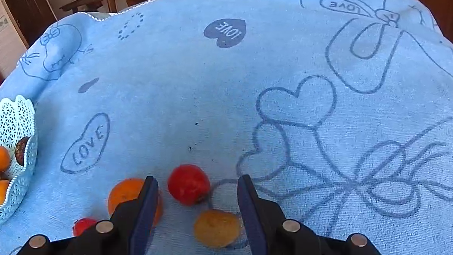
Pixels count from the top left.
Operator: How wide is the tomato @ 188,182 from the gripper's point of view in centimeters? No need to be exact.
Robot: Approximately 3 cm.
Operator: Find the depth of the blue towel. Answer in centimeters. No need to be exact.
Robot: Approximately 19 cm.
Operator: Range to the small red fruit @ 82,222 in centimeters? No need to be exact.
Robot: Approximately 15 cm.
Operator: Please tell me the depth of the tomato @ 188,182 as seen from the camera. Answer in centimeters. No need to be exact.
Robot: Approximately 15 cm.
